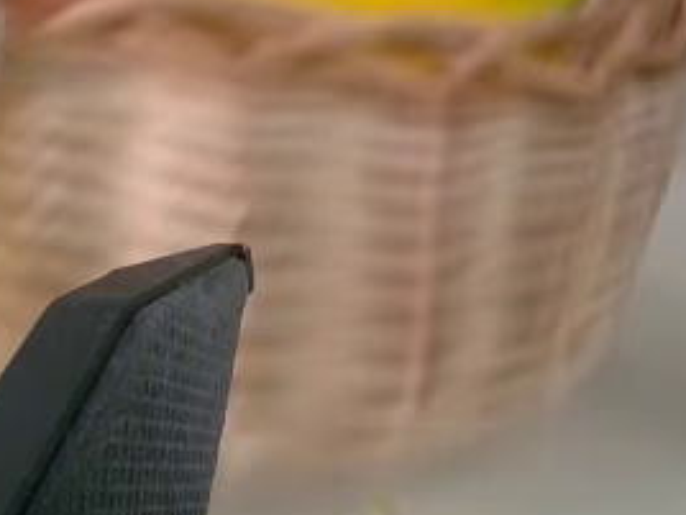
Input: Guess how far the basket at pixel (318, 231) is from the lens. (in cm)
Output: Approximately 17.8 cm.
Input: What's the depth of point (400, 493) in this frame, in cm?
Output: Estimated at 25.0 cm.
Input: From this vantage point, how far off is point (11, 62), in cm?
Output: I'd estimate 16.0 cm.
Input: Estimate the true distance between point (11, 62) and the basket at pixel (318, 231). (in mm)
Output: About 55 mm, straight-line.
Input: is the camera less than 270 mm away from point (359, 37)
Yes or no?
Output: Yes
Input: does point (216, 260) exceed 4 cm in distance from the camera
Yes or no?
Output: Yes
